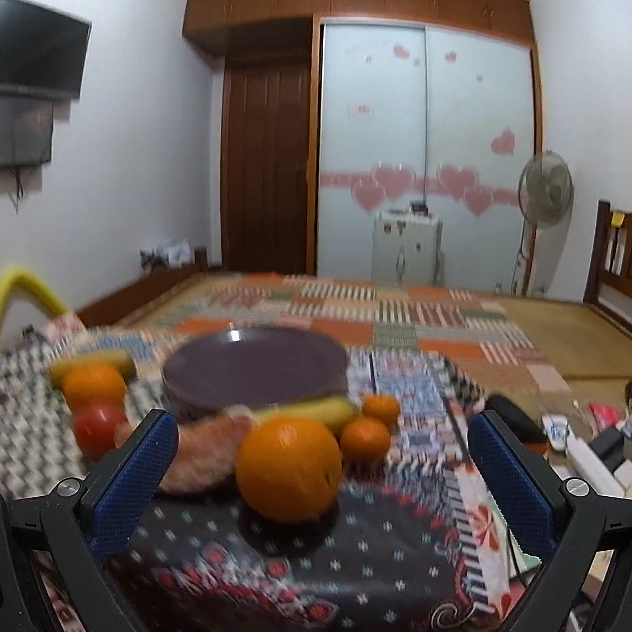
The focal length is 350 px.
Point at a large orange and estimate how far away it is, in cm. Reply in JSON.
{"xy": [290, 458], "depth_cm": 17.6}
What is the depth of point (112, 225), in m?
1.622
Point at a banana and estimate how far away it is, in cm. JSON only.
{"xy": [117, 358], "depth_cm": 33.0}
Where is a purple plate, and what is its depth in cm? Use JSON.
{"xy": [256, 368], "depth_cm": 36.9}
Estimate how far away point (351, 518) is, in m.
0.197
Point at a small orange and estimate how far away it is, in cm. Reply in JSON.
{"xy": [364, 440], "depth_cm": 23.4}
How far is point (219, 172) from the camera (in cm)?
276.3
